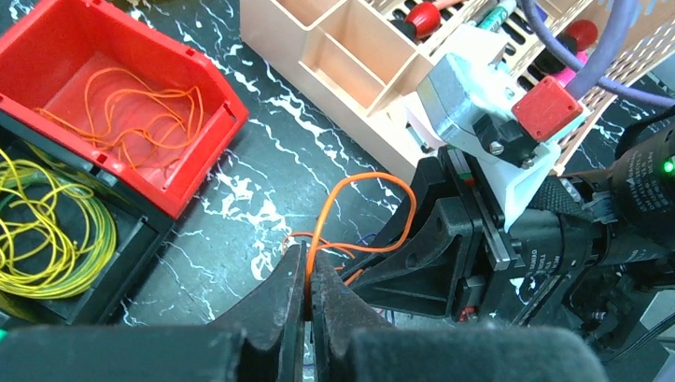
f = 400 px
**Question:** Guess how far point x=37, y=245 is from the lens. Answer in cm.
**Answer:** Approximately 32.0 cm.

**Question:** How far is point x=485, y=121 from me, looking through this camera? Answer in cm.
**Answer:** It's 16.4 cm away.

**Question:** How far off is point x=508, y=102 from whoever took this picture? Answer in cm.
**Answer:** 16.8 cm from the camera.

